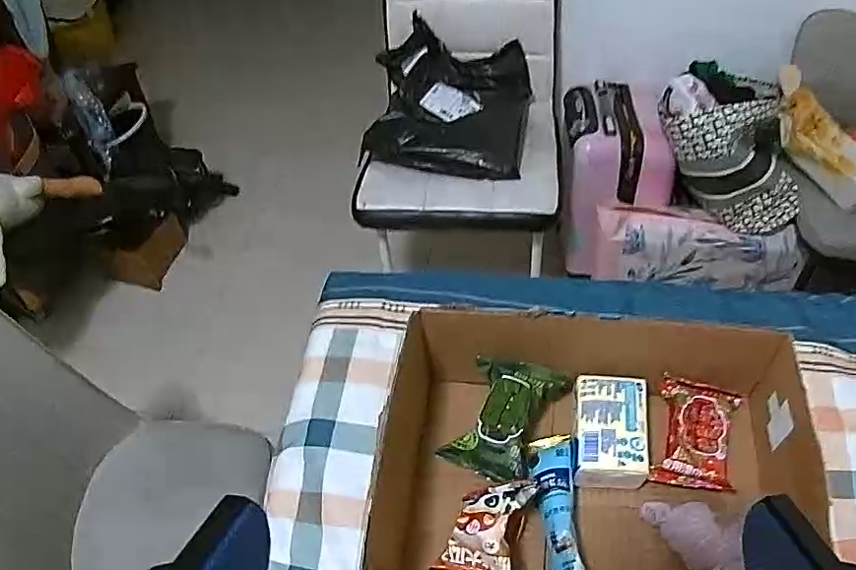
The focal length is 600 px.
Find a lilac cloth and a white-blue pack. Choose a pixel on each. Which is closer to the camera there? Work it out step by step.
Lilac cloth: at (695, 542), depth ~ 43.5 cm
White-blue pack: at (612, 434), depth ~ 49.3 cm
Compare the depths: 43.5 < 49.3
Answer: lilac cloth
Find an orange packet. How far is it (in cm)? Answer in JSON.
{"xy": [484, 538], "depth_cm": 42.9}
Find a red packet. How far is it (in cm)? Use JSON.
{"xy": [697, 434], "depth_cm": 50.5}
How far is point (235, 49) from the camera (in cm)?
250.8
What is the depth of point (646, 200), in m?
1.269
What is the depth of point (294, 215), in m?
1.783
